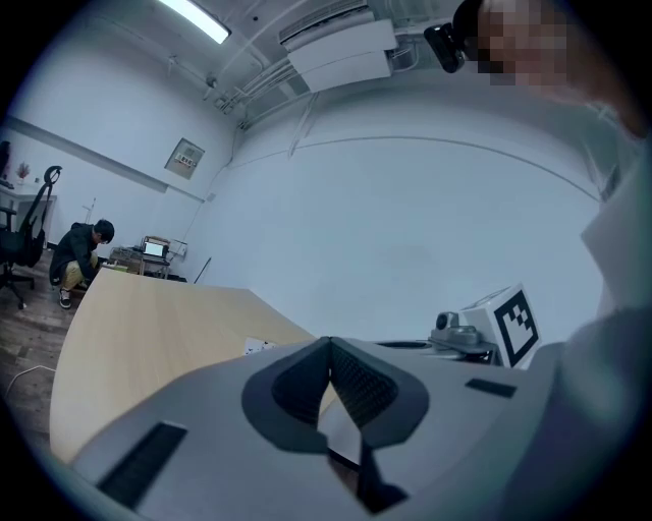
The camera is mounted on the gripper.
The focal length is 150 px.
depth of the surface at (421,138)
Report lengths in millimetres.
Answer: around 719 millimetres
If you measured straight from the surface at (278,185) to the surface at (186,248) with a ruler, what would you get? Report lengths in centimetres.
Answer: around 213.3 centimetres
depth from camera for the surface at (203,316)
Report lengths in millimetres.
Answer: around 529 millimetres
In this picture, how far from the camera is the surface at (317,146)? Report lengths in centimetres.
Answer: around 112.5 centimetres
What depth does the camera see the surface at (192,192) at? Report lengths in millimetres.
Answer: around 1843 millimetres
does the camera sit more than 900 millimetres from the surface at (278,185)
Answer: yes
